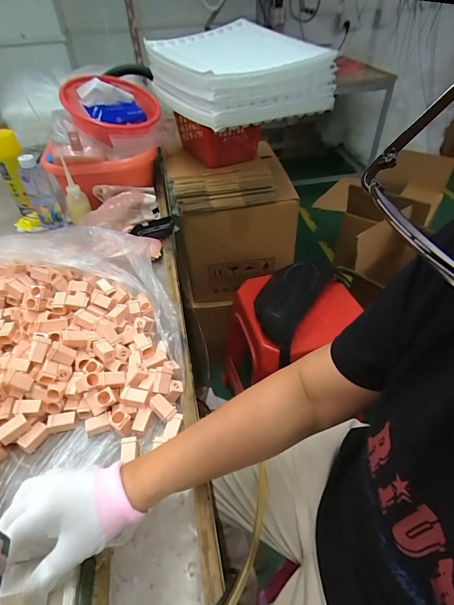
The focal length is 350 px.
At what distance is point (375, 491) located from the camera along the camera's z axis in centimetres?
29.4

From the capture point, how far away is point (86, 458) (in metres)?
0.449

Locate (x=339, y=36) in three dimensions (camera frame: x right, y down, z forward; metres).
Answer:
(0.660, -1.557, 2.023)

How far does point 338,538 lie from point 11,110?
150.8 cm

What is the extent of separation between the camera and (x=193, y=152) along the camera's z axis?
0.998m

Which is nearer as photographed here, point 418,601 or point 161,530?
point 418,601

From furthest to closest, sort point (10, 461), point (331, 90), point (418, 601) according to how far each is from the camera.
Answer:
point (331, 90) → point (10, 461) → point (418, 601)

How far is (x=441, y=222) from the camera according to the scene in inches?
61.06

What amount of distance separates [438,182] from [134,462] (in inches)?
68.16

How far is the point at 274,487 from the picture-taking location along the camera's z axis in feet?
1.625

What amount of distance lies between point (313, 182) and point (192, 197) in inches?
55.84

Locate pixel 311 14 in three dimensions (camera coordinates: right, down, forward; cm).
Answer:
(44.2, -151.1, 180.8)

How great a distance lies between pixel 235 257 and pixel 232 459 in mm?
702

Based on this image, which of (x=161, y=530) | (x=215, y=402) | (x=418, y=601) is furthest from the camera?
(x=215, y=402)

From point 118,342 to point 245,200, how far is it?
519 mm

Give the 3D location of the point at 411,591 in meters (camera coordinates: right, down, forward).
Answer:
(0.136, 0.214, 0.256)

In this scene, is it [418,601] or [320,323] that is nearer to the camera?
[418,601]

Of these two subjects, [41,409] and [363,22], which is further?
[363,22]

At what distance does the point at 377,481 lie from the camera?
0.291 m

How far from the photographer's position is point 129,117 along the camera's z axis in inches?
32.30

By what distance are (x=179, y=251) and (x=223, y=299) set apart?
0.726 ft

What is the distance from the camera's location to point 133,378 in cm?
48.3

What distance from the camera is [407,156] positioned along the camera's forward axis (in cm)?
151.5
